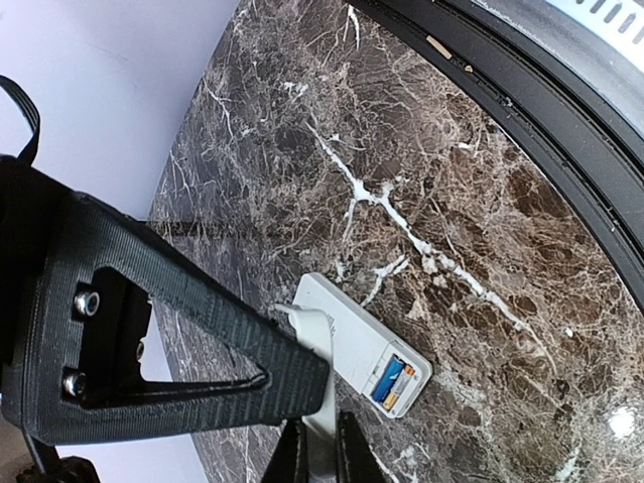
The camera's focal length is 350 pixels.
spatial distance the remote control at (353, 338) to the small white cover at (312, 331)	17.7 cm
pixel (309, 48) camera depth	32.2 cm
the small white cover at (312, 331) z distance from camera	8.8 cm
